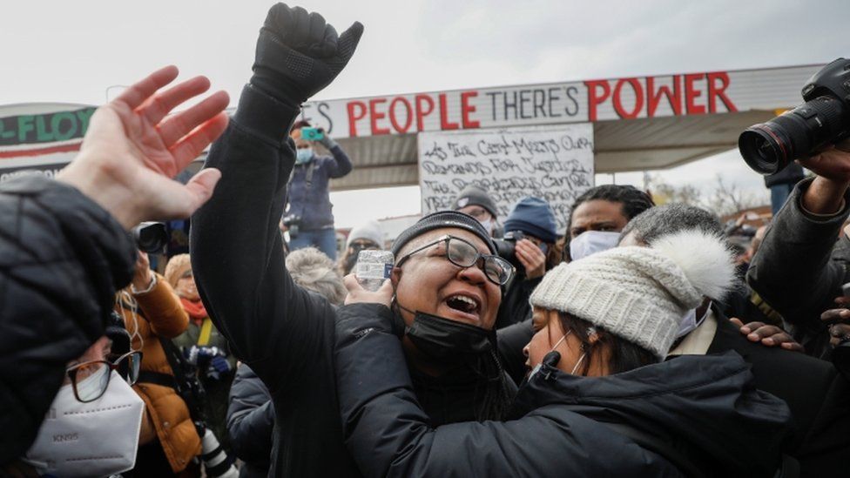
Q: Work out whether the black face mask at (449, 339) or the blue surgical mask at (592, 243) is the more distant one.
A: Ranking the black face mask at (449, 339) and the blue surgical mask at (592, 243) by depth, the farther comes out as the blue surgical mask.
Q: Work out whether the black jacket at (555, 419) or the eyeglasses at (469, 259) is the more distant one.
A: Ranking the black jacket at (555, 419) and the eyeglasses at (469, 259) by depth, the farther comes out as the eyeglasses.
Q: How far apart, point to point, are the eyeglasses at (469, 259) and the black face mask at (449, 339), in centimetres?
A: The eyeglasses at (469, 259) and the black face mask at (449, 339) sit about 15.0 centimetres from each other.
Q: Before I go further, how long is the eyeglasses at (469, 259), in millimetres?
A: Based on the photo, the length of the eyeglasses at (469, 259) is estimated at 146 millimetres.
